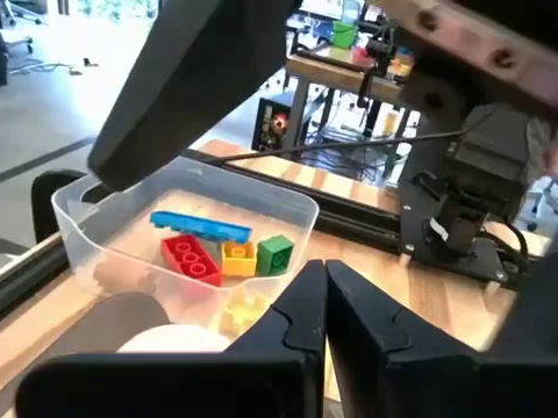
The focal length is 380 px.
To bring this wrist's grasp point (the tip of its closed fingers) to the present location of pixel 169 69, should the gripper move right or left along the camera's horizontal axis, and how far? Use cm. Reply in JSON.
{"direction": "left", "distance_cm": 3.8}

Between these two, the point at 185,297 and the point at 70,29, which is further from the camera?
the point at 70,29

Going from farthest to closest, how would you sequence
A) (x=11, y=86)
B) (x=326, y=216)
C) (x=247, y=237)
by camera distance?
(x=11, y=86), (x=326, y=216), (x=247, y=237)

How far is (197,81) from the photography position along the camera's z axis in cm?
8.8

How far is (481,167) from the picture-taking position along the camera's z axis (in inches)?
14.82

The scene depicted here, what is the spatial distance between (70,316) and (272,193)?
223 millimetres

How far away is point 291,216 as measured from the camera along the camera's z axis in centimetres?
42.0

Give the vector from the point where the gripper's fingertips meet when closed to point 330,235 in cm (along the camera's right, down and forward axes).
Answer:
(5.1, 1.3, 36.6)

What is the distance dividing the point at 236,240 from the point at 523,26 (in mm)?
313

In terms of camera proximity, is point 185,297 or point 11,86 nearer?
point 185,297

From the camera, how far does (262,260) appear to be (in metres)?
0.37

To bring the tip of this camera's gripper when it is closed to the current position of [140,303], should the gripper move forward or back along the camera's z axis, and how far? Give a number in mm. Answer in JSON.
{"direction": "forward", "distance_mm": 189}

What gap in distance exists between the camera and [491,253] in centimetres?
45.5

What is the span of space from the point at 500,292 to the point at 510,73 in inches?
16.69

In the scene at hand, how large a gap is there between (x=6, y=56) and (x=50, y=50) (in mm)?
832

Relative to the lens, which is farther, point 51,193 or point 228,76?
point 51,193

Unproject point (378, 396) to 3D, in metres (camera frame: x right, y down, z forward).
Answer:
(0.016, 0.031, 0.060)

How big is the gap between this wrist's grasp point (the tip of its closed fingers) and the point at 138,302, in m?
0.23

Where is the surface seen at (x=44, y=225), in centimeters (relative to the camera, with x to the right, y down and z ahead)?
(-24.6, 1.8, 40.3)

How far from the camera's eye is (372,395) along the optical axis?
63 mm

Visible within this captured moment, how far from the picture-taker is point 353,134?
111.27 inches

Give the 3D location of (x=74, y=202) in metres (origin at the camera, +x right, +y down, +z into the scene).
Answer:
(-0.170, -0.005, 0.320)

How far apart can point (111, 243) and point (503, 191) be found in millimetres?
400

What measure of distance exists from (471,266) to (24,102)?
326.4cm

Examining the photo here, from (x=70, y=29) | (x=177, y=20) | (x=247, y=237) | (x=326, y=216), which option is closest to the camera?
(x=177, y=20)

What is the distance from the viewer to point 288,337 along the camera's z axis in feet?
0.20

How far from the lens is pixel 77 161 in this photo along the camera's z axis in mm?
2203
